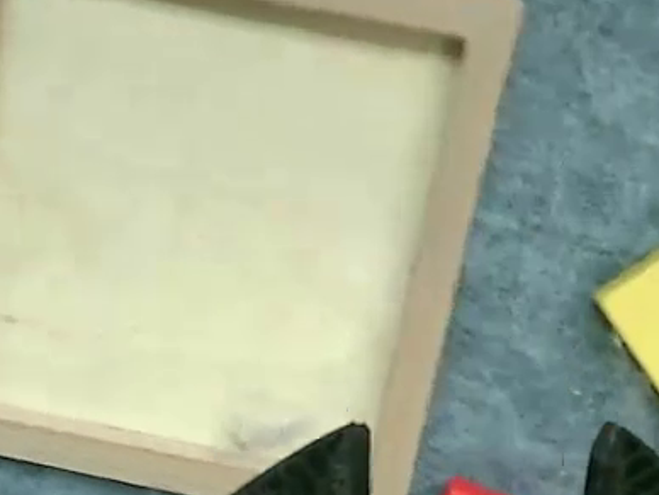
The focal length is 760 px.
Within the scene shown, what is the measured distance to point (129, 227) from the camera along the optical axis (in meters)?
0.18

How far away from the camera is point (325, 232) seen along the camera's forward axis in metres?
0.17

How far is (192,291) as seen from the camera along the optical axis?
0.18 metres

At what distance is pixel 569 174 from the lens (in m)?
0.16

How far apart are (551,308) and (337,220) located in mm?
52

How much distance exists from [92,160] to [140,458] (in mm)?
68

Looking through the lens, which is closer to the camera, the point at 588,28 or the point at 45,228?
the point at 588,28

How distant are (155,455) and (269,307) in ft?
0.14

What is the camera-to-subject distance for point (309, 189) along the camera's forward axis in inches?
6.77

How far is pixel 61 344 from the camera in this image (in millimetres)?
186

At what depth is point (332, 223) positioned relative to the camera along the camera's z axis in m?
0.17

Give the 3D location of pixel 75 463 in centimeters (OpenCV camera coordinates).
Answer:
(-5.8, 5.0, 18.1)

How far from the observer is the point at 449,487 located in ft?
0.55

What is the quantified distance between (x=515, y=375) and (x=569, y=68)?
68mm

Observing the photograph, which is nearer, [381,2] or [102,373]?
[381,2]

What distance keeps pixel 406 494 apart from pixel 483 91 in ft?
0.29

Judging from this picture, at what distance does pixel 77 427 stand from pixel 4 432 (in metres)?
0.02

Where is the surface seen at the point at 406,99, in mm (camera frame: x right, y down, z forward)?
(17, -32, 167)

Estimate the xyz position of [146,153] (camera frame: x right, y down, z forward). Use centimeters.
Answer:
(-4.0, -2.0, 17.8)

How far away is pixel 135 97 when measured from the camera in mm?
178

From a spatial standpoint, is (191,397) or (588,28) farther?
(191,397)
